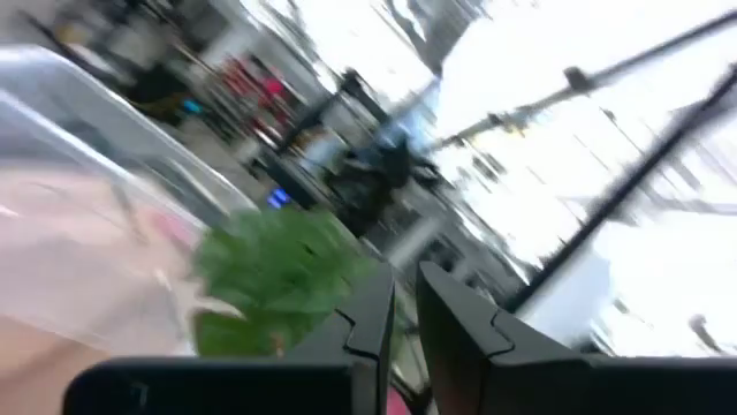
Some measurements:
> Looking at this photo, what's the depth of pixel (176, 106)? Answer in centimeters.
371.5 centimeters
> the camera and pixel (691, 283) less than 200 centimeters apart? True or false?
False
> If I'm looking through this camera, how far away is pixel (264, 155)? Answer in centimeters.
140.5 centimeters
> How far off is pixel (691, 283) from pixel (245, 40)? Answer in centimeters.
472.3 centimeters
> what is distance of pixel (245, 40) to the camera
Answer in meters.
3.879 meters
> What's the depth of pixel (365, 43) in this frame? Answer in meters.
3.986 meters
